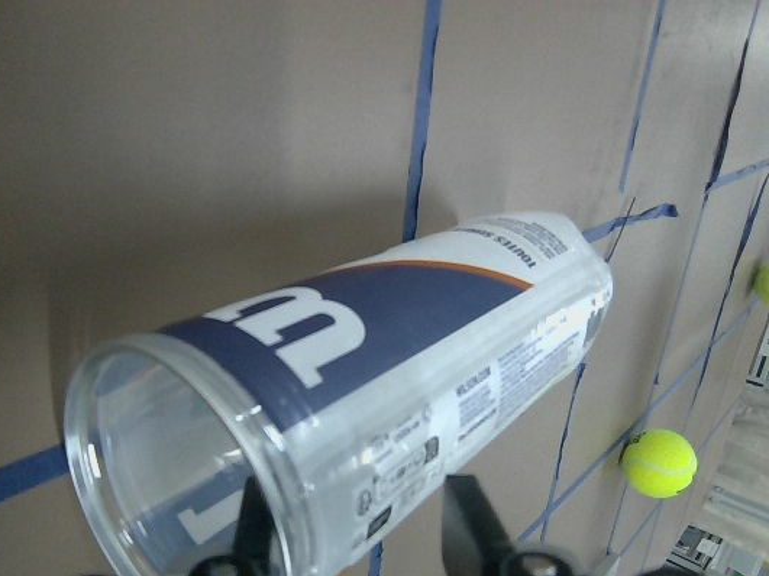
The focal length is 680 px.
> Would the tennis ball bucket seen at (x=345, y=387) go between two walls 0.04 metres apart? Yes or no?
No.
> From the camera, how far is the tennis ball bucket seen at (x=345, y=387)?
Depth: 6.0 inches.
